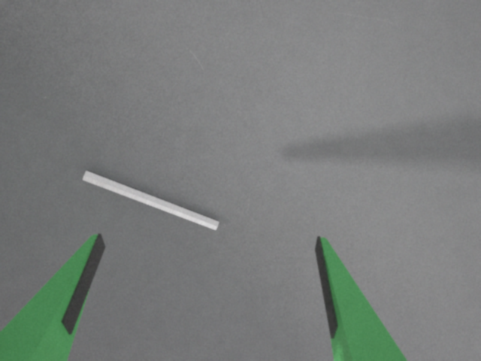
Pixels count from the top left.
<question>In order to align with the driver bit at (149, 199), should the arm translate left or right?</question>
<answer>left</answer>
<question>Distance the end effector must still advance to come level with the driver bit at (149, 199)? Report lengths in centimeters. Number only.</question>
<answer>4.7</answer>
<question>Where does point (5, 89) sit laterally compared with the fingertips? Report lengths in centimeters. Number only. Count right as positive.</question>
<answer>-9.2</answer>
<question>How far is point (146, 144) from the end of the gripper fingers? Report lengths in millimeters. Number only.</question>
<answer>63</answer>
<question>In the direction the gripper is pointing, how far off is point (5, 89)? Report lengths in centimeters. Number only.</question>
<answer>5.4</answer>
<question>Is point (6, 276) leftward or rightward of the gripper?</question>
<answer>left</answer>
